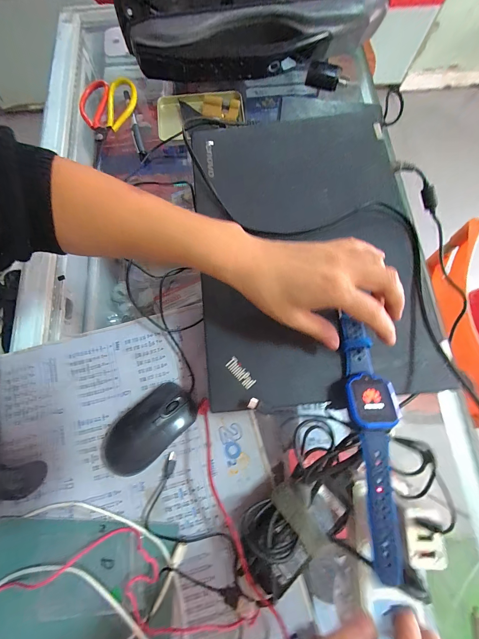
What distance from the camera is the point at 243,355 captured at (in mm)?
260

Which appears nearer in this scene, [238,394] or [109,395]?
[238,394]

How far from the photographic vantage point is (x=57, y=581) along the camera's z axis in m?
0.25

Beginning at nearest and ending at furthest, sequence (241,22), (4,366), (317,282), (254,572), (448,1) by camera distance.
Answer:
(317,282) → (254,572) → (4,366) → (241,22) → (448,1)

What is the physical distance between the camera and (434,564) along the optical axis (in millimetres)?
199

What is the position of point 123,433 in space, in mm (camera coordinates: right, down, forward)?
(-123, 123, 274)

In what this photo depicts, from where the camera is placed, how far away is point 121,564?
253mm

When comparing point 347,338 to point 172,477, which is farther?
point 172,477

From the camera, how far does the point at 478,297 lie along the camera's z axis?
0.58 metres

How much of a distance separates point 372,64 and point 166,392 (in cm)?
156.3

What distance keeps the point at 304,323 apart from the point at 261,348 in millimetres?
60

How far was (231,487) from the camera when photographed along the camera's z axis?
0.912ft

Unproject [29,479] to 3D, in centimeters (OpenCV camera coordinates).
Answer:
(-23.0, 17.6, 27.4)

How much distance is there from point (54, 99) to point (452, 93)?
2146 millimetres

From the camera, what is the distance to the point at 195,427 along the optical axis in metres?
0.29

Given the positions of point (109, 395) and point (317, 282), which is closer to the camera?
point (317, 282)

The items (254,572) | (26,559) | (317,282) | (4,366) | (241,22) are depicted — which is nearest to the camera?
(317,282)

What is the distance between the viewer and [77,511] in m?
0.27

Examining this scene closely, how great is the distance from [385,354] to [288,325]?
10.8 centimetres

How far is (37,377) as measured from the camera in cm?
30.8

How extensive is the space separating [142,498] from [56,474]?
0.10 m

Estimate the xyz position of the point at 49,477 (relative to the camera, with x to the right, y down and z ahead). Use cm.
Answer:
(-20.7, 17.5, 27.6)

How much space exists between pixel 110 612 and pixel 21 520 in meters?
0.13
